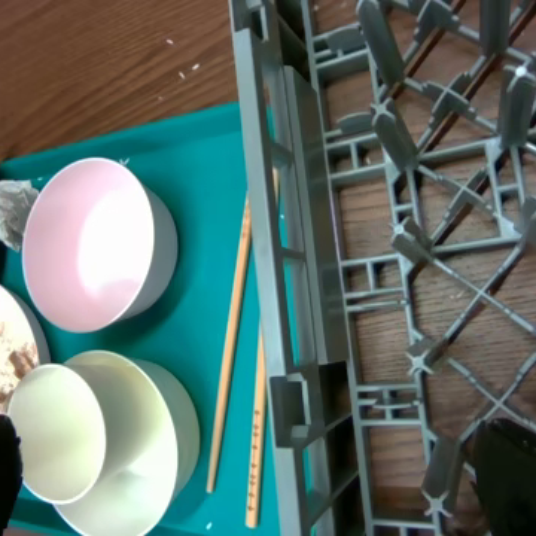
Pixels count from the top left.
> Along the approach direction, how far must the gripper still advance to reach the teal tray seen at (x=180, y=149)?
28.9 cm
> Which side would I find the teal tray on relative to my fingers, left or right?
left
> Do we move right or left to line up with the bowl seen at (x=100, y=240)?
left
> What is the projected distance from the fingertips to the bowl seen at (x=100, y=240) along the approach direction?
27.7 cm
